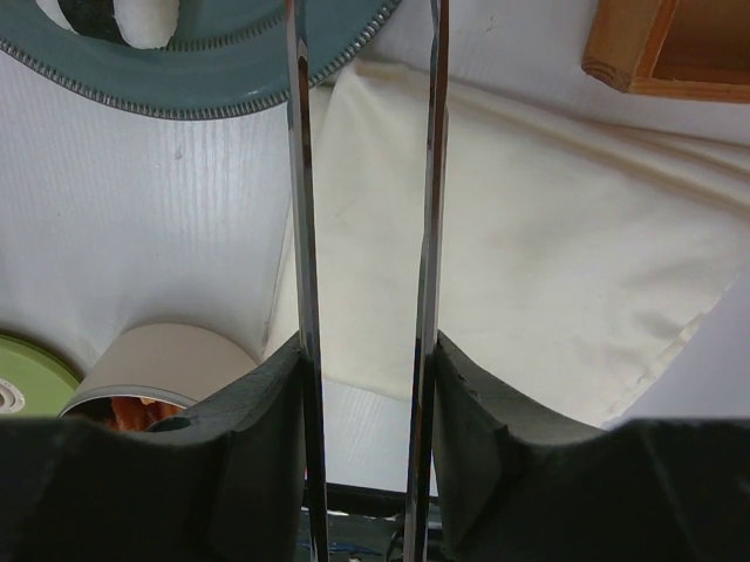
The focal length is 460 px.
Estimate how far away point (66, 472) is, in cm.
3.2
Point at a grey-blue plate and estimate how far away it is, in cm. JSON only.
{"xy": [223, 64], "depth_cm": 19.1}
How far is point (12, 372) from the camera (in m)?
0.308
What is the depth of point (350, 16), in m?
0.179
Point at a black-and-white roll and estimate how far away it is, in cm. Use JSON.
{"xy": [142, 24], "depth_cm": 16.6}
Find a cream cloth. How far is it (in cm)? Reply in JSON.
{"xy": [594, 239], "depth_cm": 22.8}
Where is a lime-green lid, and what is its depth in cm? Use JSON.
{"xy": [38, 385], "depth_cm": 31.5}
